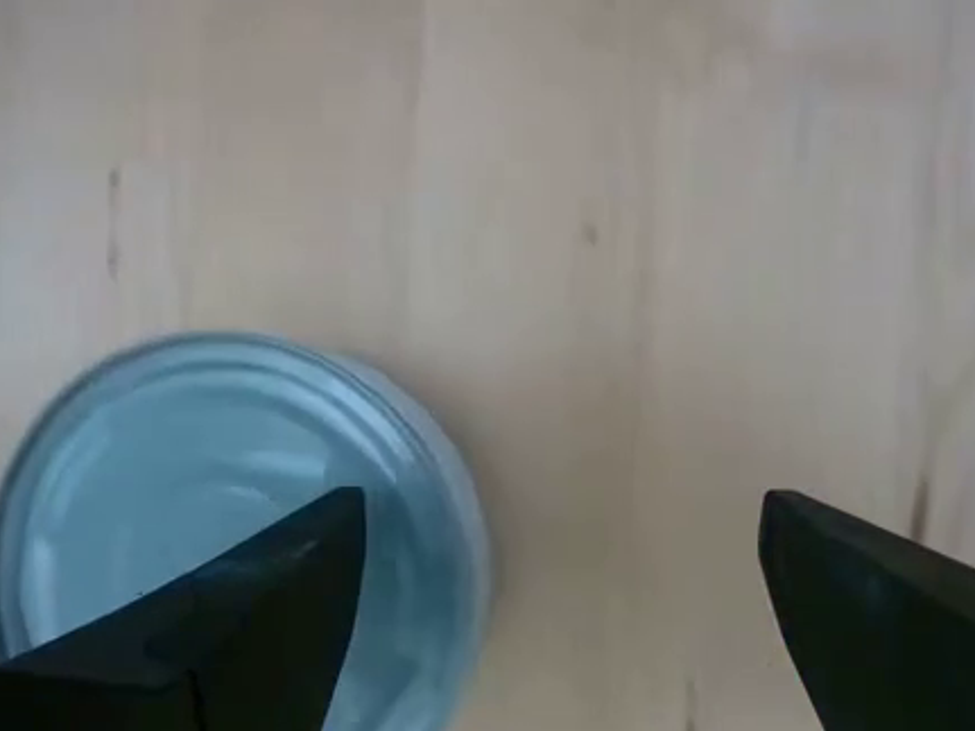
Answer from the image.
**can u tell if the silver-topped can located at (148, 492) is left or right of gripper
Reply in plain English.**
For alignment with the silver-topped can located at (148, 492), the direction of travel is left.

